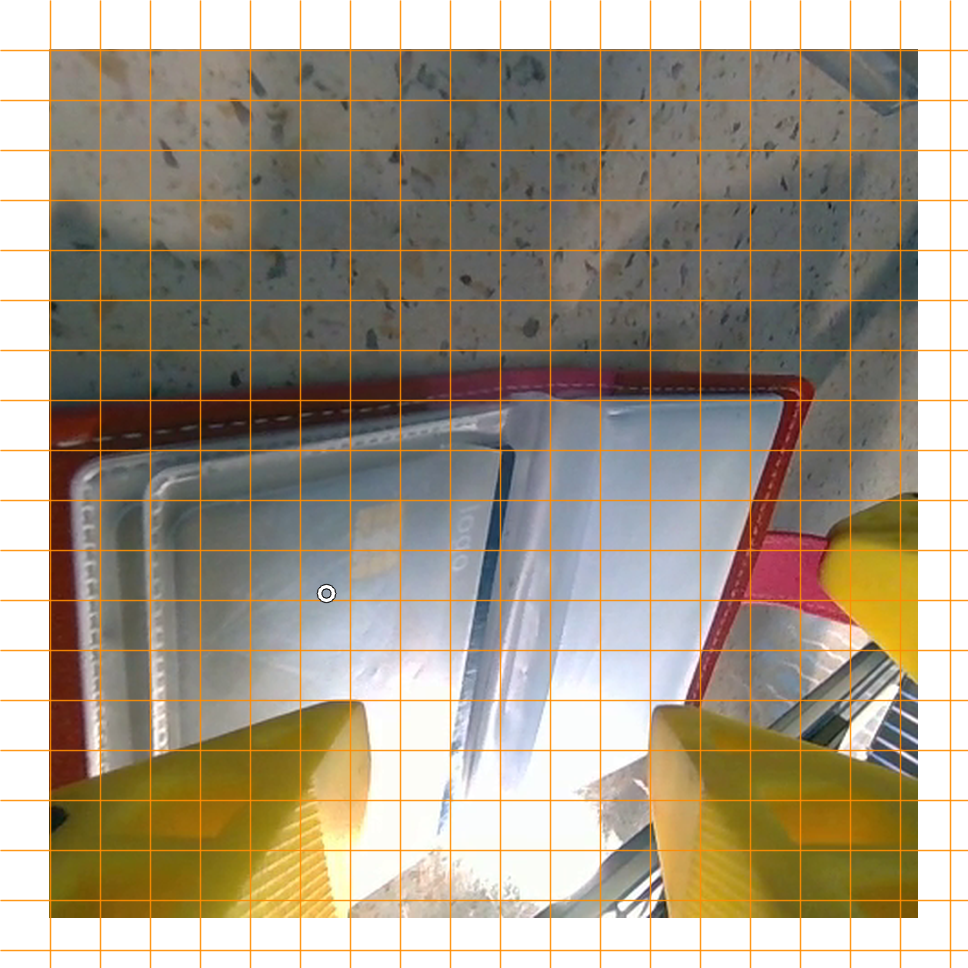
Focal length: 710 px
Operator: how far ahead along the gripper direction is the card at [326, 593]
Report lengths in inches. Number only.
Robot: 0.5
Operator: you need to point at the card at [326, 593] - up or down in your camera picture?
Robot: up
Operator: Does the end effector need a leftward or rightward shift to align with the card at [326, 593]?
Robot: left
